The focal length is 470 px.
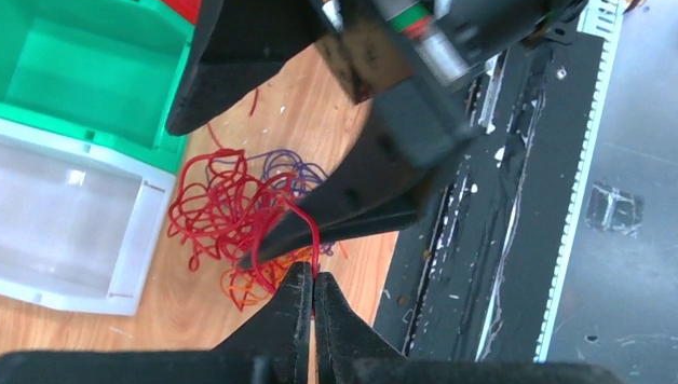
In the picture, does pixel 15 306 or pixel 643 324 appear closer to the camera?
pixel 15 306

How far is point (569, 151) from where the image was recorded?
471mm

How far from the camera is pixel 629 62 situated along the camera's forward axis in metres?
0.500

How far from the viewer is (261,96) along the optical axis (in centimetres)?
43.6

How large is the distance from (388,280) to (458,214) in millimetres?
93

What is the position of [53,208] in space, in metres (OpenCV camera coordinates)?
(-0.249, 0.014, 0.391)

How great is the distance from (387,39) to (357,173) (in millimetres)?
40

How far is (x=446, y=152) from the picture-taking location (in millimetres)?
108

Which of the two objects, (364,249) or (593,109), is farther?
(593,109)

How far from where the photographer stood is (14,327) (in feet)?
1.224

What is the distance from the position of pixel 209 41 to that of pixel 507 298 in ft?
1.215

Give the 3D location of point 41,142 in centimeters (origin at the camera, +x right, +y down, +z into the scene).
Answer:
(-21.6, -3.6, 32.7)

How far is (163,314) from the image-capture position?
0.393 meters

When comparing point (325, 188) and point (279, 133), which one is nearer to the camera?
point (325, 188)

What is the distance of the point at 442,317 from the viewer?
43.1cm

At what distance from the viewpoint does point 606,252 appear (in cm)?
46.2

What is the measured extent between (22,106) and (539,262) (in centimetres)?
49.4
